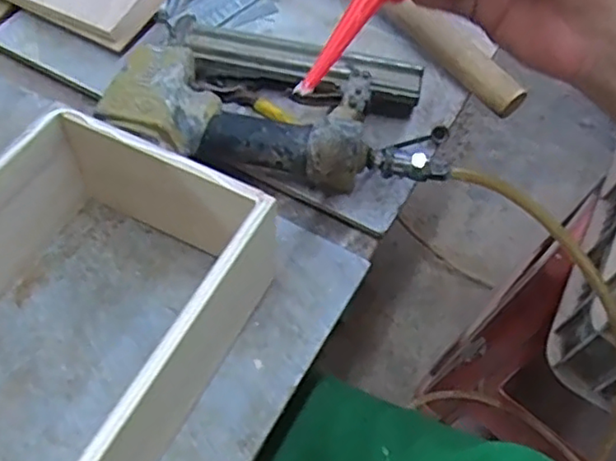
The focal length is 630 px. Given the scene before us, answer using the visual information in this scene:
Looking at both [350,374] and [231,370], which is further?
[350,374]

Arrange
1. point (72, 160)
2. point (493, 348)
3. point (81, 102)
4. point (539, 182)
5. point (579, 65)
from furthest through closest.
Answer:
point (539, 182)
point (493, 348)
point (81, 102)
point (72, 160)
point (579, 65)

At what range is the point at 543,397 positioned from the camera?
86.7 cm

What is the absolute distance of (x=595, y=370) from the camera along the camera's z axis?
58.0 cm

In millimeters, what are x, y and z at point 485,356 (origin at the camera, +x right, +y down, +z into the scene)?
(252, 178, 901)

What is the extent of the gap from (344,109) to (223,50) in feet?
0.38

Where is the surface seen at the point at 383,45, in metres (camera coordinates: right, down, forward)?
(0.068, -0.168, 0.577)

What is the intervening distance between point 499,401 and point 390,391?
0.727 ft

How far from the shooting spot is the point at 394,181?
0.49 m

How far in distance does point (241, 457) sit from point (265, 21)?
1.283 ft

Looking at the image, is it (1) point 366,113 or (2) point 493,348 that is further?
(2) point 493,348

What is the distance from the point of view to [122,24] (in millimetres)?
549

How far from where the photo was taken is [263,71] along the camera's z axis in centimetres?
52.0

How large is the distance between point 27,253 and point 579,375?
0.50 meters

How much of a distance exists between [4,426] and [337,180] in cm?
27.3

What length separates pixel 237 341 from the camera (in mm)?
424

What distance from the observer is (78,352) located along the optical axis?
1.360 feet

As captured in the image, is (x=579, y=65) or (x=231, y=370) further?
(x=231, y=370)

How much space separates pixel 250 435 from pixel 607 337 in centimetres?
32.7

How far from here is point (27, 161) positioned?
411mm

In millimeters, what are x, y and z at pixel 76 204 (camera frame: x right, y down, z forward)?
(-172, -19, 471)

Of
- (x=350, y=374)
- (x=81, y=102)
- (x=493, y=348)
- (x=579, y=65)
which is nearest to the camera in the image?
(x=579, y=65)

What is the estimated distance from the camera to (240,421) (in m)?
0.40
